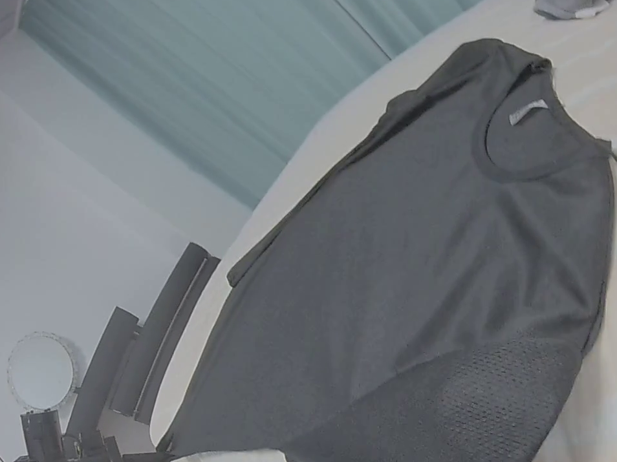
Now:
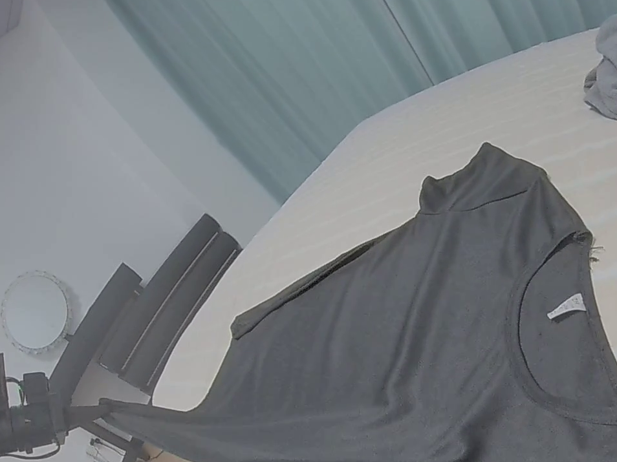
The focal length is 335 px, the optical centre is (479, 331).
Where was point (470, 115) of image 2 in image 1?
[422, 68]
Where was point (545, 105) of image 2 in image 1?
[497, 33]
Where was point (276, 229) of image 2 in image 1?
[246, 234]
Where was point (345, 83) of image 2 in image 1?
[303, 81]
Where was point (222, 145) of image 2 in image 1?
[195, 171]
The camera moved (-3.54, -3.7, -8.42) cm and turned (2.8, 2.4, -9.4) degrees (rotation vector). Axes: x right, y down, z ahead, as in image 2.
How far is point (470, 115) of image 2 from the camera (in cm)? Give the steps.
Match in image 1: (422, 68)
Lens distortion: too large to triangulate
Depth ≈ 69.1 cm
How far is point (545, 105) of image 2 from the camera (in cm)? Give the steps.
Match in image 1: (497, 33)
Lens distortion: too large to triangulate
Depth ≈ 55.0 cm
